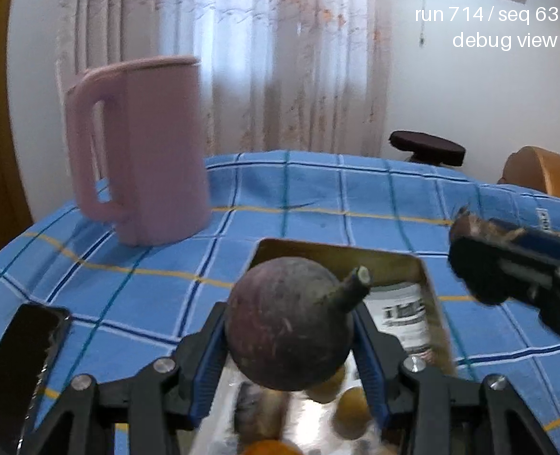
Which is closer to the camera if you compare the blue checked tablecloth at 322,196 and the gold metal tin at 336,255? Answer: The gold metal tin
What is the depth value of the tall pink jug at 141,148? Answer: 27.5 cm
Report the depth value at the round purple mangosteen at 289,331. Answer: 8.3 cm
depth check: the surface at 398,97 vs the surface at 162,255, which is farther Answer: The surface at 398,97
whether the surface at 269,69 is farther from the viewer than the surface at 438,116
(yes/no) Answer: No
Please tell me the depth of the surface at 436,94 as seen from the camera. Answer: 205.1 cm
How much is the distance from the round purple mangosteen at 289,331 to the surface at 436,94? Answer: 265.3 cm
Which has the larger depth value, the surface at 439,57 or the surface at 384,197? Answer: The surface at 439,57
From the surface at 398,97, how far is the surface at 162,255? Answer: 254.5 cm
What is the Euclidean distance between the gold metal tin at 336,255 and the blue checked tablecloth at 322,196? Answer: 16.6 cm
